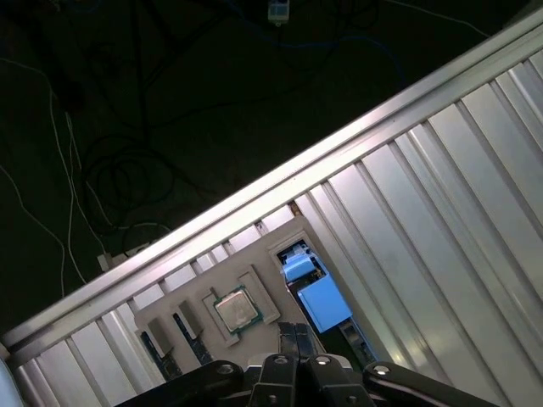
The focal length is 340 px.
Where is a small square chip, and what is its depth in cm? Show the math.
Position in the image: (238, 311)
Edges: (228, 294), (247, 326)
Apparent size = sqrt((247 - 228)^2 + (326 - 294)^2) = 37 px
Real size: about 3.7 cm
Depth = focal length * real size / apparent size = 340 * 3.7 / 37 = 34.0 cm
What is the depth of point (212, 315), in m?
0.33
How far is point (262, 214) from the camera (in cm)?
34.8
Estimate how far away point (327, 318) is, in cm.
18.6
